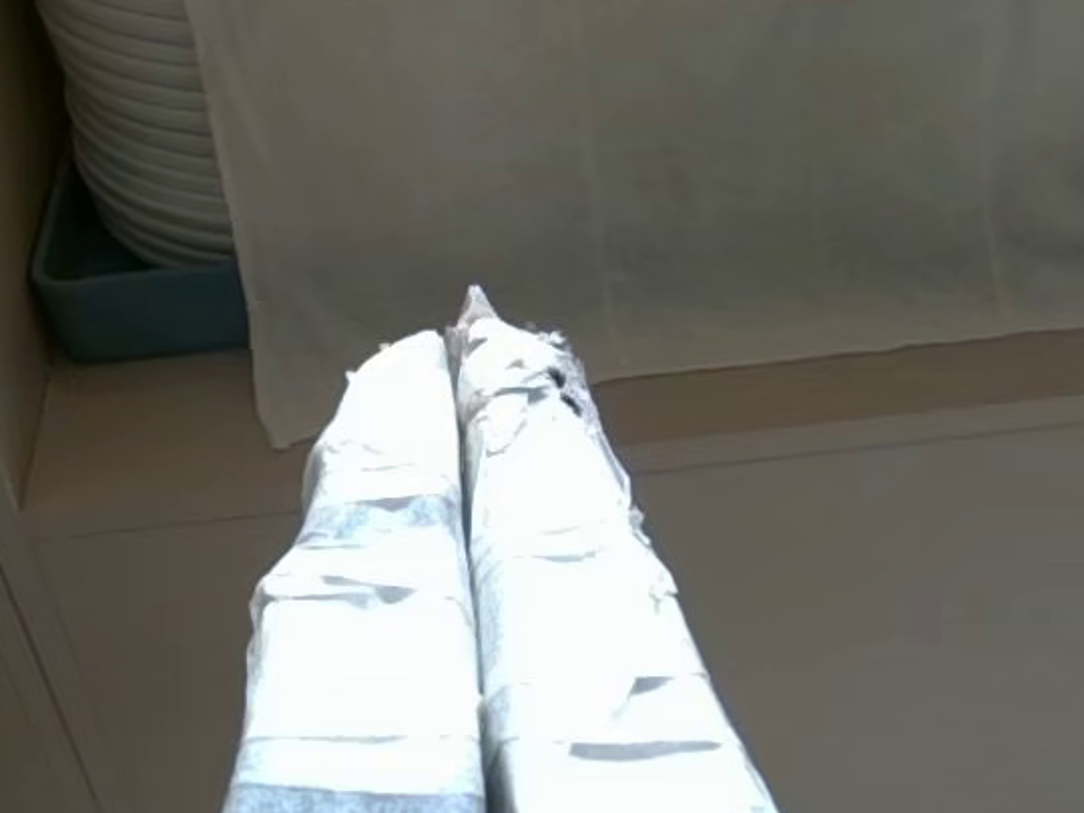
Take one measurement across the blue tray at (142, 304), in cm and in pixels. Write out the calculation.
True size ≈ 8.5 cm
Edges: (39, 236), (211, 350)
Apparent size = sqrt((211 - 39)^2 + (350 - 236)^2) = 206 px
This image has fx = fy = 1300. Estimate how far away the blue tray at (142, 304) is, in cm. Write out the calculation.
Distance from the camera = focal length * true size / apparent size = 1300 * 8.5 / 206 = 53.6 cm
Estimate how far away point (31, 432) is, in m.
0.50
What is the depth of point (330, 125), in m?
0.47
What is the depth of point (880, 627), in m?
0.53
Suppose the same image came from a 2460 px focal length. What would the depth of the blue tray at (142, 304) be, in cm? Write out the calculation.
Distance from the camera = focal length * true size / apparent size = 2460 * 8.5 / 206 = 101.5 cm
